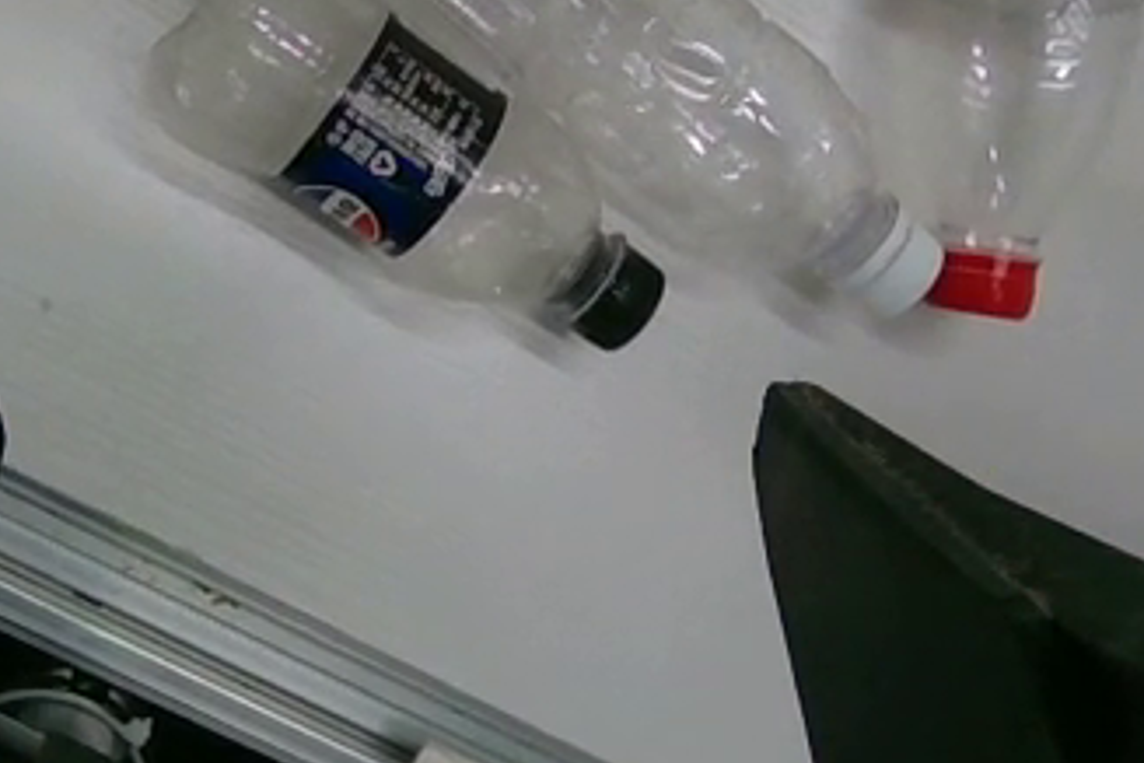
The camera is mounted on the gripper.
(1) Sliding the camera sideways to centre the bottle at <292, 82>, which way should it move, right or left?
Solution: Left
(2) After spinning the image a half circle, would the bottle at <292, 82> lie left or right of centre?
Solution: Right
